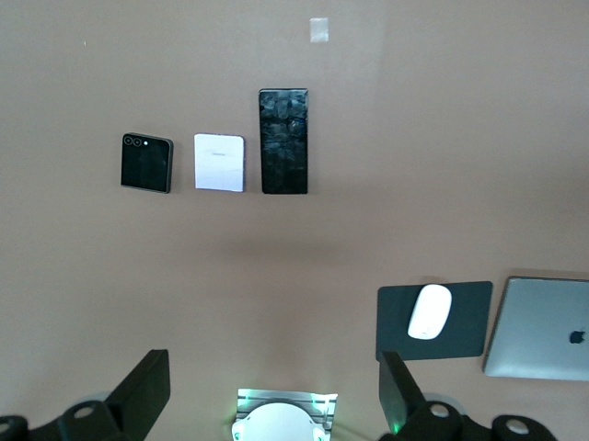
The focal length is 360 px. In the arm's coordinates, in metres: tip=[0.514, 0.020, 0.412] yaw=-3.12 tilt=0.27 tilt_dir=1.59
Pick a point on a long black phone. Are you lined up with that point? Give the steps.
Long black phone: pixel (283, 142)
Spot straight below the gripper: (289, 171)
Offset right in the picture ≈ -0.008 m
Offset up in the picture ≈ 0.043 m
Picture right, in the arm's axes = (cos(yaw), sin(yaw)) = (cos(-3.12), sin(-3.12)) = (-1.000, -0.022)
Picture up, in the arm's axes = (-sin(yaw), cos(yaw)) = (0.022, -1.000)
Move = offset right * picture right + offset up * picture up = -0.008 * (-1.000, -0.022) + 0.043 * (0.022, -1.000) = (0.009, -0.043) m
Target = tip + move = (0.514, 0.020) + (0.009, -0.043) = (0.523, -0.023) m
Distance to move = sqrt(0.009^2 + (-0.043)^2) = 0.044 m
Lined up (within 0.02 m)? 0.044 >= 0.02, so no
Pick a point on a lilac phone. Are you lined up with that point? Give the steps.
Lilac phone: pixel (220, 163)
Spot straight below the gripper: (289, 171)
Offset right in the picture ≈ -0.107 m
Offset up in the picture ≈ 0.015 m
Picture right, in the arm's axes = (cos(yaw), sin(yaw)) = (cos(-3.12), sin(-3.12)) = (-1.000, -0.022)
Picture up, in the arm's axes = (-sin(yaw), cos(yaw)) = (0.022, -1.000)
Move = offset right * picture right + offset up * picture up = -0.107 * (-1.000, -0.022) + 0.015 * (0.022, -1.000) = (0.107, -0.013) m
Target = tip + move = (0.514, 0.020) + (0.107, -0.013) = (0.621, 0.007) m
Distance to move = sqrt(0.107^2 + (-0.013)^2) = 0.108 m
Lined up (within 0.02 m)? 0.108 >= 0.02, so no
